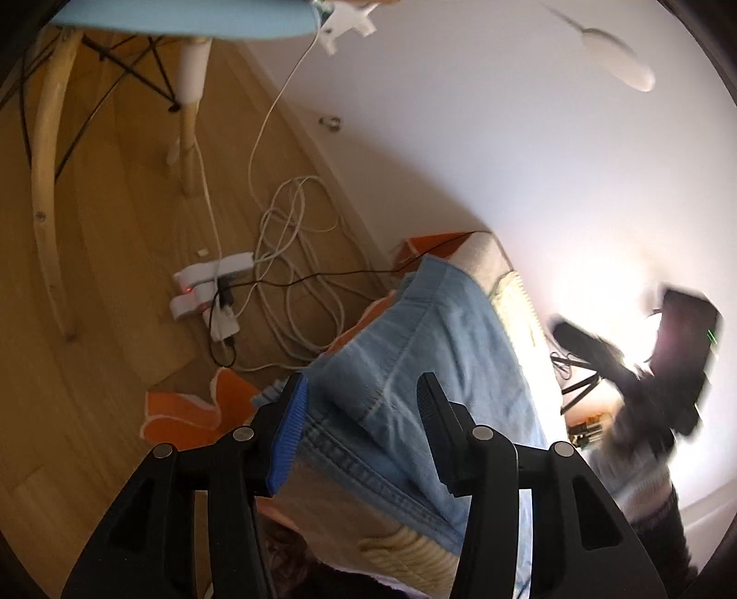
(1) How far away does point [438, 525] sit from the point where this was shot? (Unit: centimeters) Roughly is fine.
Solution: 12 cm
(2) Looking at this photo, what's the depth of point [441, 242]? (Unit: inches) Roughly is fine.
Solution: 27 in
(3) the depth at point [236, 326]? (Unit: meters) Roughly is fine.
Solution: 0.41 m
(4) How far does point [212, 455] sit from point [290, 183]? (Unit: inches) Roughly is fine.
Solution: 28 in
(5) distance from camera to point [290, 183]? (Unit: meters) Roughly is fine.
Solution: 0.65 m
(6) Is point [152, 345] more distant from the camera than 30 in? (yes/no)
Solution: no
